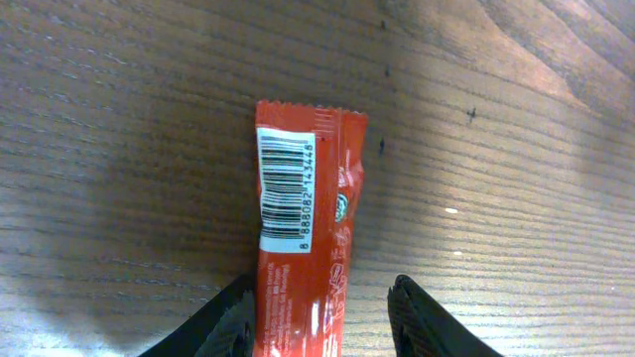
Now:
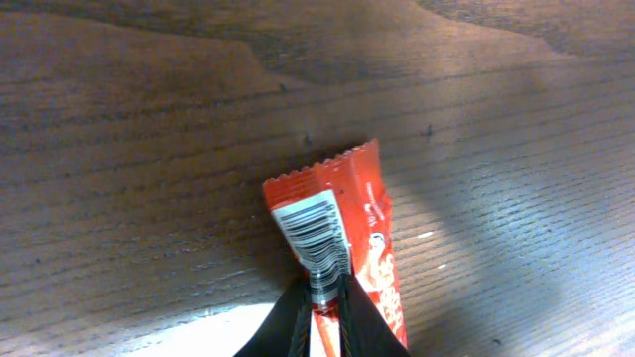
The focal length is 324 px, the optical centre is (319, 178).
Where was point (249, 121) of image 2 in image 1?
[352, 37]
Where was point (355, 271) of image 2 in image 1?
moved
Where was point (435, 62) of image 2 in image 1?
[488, 59]
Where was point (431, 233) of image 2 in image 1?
[455, 211]
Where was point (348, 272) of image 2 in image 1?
moved
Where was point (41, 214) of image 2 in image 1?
[181, 32]
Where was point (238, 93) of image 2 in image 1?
[352, 13]
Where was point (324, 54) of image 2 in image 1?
[416, 15]
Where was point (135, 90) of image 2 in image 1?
out of view
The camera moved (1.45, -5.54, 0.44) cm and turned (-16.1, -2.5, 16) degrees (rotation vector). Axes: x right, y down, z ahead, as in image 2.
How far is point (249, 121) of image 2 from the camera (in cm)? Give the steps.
In image 1: (352, 37)
Lens distortion: small
Without the rotation = (352, 37) rotated by (16.1, 2.5, -16) degrees = (311, -97)
Disparity in y = -97 - 121 = -218 px
Pixels from centre = -97 - 178 = -275 px
Depth = (focal length * move down - pixels from centre * move ahead) / disparity = (324 * (-5.54) - (-275) * 0.44) / (-218) = (-1794.96 - (-121)) / (-218) = -1673.96 / (-218) = 7.7 cm
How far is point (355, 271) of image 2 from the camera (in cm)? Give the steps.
In image 1: it moved, so can't triangulate
Depth by eye: about 9.0 cm
